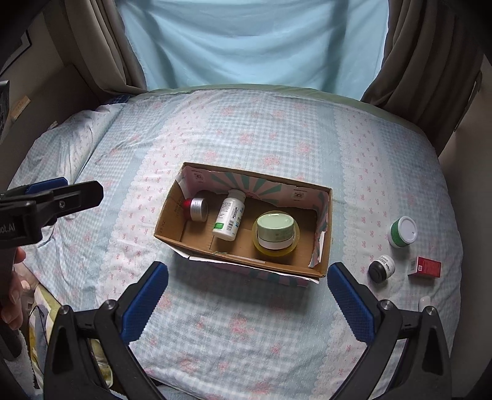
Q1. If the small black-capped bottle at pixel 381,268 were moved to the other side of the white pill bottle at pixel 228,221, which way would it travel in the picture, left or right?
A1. Left.

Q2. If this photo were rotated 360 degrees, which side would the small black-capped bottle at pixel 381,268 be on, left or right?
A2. Right.

